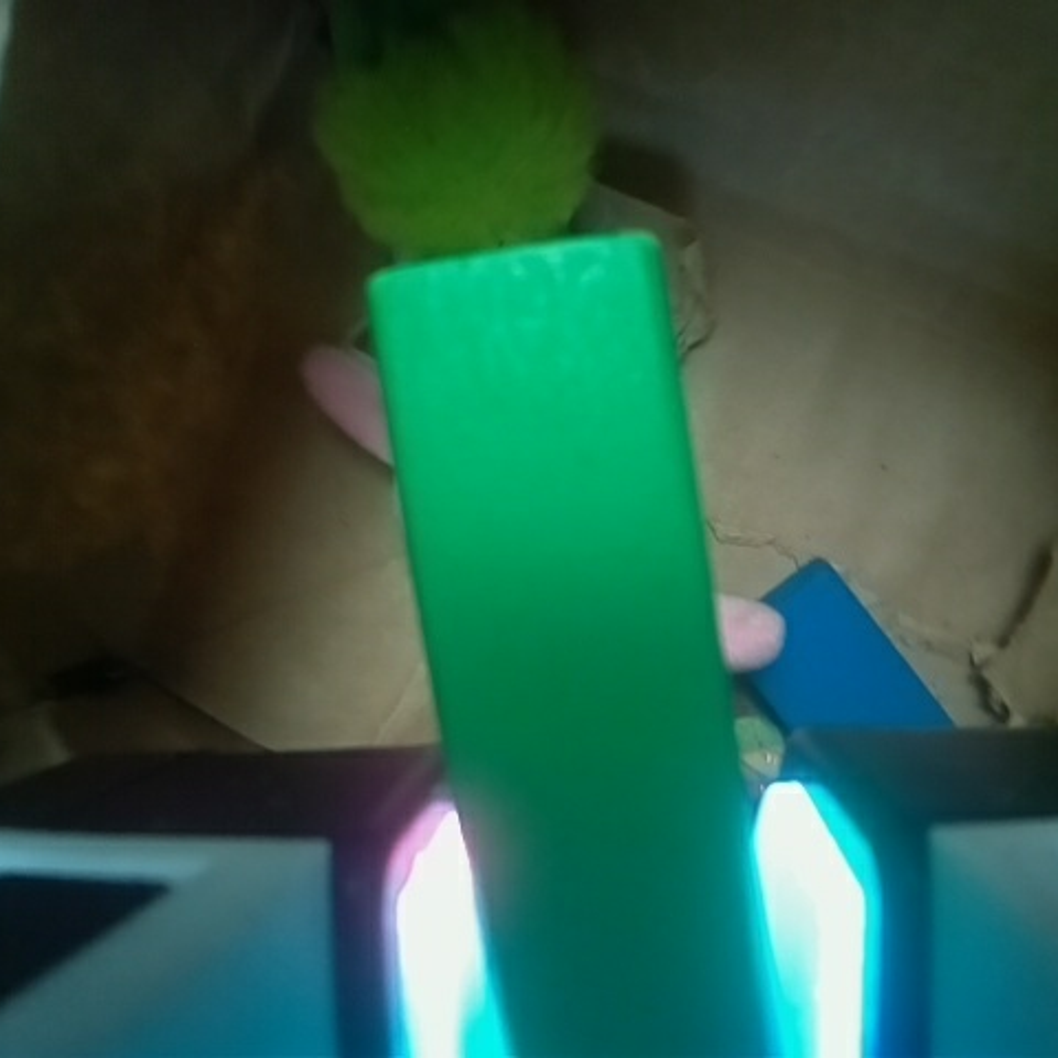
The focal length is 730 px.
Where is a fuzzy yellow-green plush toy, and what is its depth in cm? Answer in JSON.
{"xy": [459, 124], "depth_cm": 12.1}
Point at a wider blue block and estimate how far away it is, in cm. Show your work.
Pixel: (843, 653)
Opposite edges: (778, 722), (888, 637)
Apparent size = sqrt((888 - 778)**2 + (722 - 637)**2) = 139 px
Actual size ~ 3.2 cm
Distance = focal length * actual size / apparent size = 730 * 3.2 / 139 = 16.8 cm
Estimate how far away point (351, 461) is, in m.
0.181
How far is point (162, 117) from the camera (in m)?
0.135
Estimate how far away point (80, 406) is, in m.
0.156
